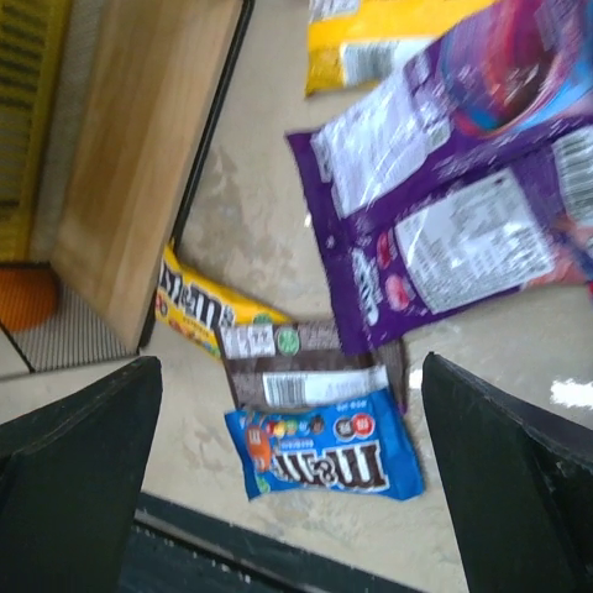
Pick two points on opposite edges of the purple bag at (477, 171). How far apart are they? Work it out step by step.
Actual size ≈ 12.0 cm
Edges: (442, 37), (509, 293)
Size in the image = sqrt((509 - 442)^2 + (293 - 37)^2) = 265 px
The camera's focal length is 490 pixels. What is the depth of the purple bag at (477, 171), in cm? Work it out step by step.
Depth = focal length * actual size / size in the image = 490 * 12.0 / 265 = 22.2 cm
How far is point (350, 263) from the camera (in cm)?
28.1
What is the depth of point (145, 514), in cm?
45.9
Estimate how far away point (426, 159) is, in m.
0.228
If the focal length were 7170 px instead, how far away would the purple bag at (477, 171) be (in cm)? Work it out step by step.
Depth = focal length * actual size / size in the image = 7170 * 12.0 / 265 = 324.7 cm
